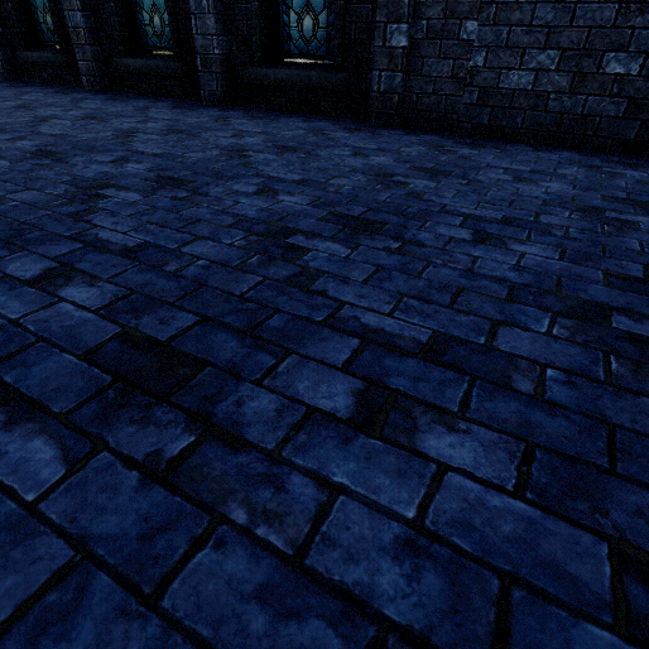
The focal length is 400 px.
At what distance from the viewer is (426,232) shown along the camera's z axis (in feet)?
7.45

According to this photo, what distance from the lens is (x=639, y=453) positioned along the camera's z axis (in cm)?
103

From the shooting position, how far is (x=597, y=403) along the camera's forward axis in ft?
3.88

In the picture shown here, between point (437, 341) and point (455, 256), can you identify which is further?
point (455, 256)

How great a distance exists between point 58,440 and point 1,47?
37.9 feet

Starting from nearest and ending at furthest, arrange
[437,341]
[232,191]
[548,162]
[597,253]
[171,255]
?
[437,341] < [171,255] < [597,253] < [232,191] < [548,162]

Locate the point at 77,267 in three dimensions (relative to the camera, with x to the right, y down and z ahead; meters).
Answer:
(-1.09, -0.25, 1.81)

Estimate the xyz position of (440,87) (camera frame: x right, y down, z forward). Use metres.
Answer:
(1.42, -2.91, 4.96)

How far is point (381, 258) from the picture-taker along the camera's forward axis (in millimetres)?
1977

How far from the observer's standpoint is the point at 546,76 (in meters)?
4.40

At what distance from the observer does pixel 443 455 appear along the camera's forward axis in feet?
3.34

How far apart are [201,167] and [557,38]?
3953 millimetres

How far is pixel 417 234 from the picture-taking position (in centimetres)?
225

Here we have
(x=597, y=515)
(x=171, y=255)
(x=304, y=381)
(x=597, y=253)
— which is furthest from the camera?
(x=597, y=253)

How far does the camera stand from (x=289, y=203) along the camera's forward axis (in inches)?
103

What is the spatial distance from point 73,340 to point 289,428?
2.74 ft

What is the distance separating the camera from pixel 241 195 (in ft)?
9.01

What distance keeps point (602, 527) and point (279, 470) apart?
2.38 feet

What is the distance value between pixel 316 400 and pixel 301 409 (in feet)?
0.18

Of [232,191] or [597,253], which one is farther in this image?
[232,191]

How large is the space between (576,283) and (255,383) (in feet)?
4.98

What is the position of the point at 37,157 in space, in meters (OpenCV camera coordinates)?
(-2.41, -1.40, 3.44)

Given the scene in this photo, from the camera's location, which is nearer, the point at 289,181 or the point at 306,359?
the point at 306,359
